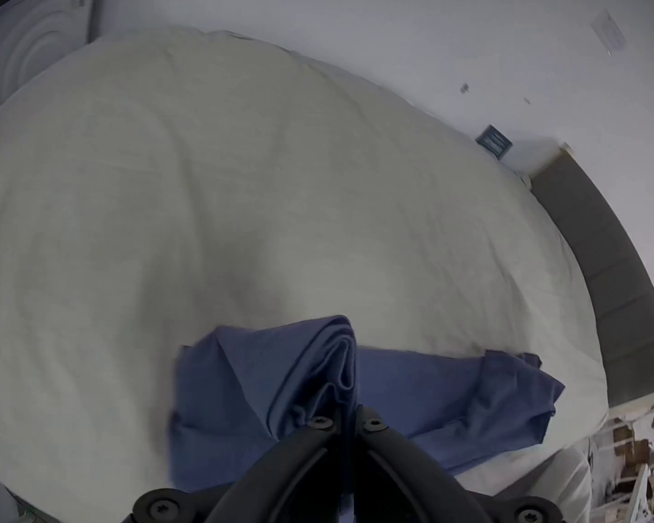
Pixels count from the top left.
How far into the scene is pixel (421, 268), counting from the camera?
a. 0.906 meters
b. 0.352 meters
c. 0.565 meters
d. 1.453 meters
b

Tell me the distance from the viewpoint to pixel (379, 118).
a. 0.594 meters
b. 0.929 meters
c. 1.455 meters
a

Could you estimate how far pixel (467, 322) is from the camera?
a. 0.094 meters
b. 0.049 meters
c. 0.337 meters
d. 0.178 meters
c

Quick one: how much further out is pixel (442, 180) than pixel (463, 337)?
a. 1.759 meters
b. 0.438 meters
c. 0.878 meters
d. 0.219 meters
d

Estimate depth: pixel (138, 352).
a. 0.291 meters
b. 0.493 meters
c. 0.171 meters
c

